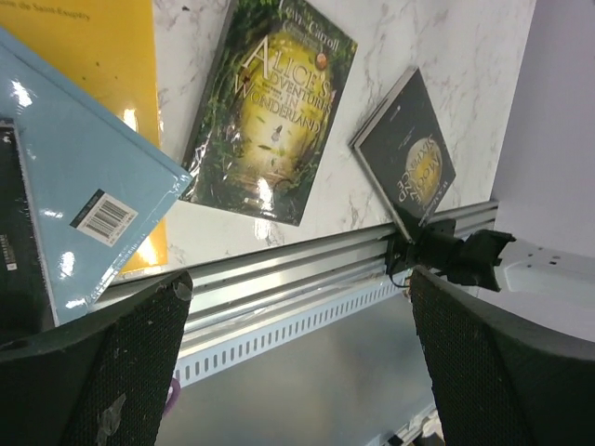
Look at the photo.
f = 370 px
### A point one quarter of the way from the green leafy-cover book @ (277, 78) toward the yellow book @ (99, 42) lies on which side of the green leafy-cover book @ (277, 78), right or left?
Left

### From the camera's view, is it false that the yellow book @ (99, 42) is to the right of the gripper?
Yes

